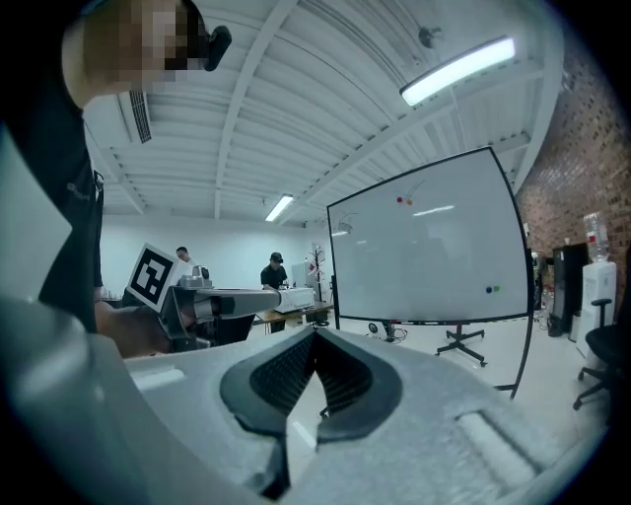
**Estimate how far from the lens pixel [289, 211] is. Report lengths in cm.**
373 cm

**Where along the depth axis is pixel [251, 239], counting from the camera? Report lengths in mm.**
3762 mm

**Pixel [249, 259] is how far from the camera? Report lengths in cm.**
364 cm

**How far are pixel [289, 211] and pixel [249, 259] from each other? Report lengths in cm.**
160 cm

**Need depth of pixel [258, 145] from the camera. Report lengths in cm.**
174 cm

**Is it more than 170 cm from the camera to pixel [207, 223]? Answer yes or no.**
yes

